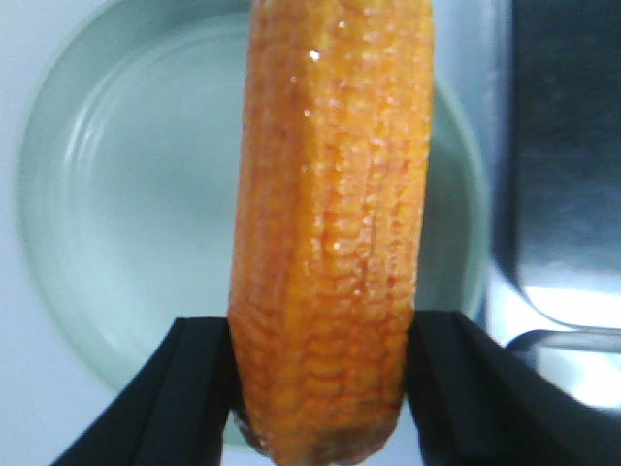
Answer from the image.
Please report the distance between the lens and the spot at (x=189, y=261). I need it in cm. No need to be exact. roughly 22cm
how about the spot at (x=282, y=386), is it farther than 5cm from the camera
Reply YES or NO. YES
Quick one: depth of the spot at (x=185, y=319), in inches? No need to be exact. roughly 4in
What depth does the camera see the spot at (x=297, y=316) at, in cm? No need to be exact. roughly 9cm
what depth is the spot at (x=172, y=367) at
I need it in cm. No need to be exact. roughly 9cm
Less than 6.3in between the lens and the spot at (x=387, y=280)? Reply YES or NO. YES
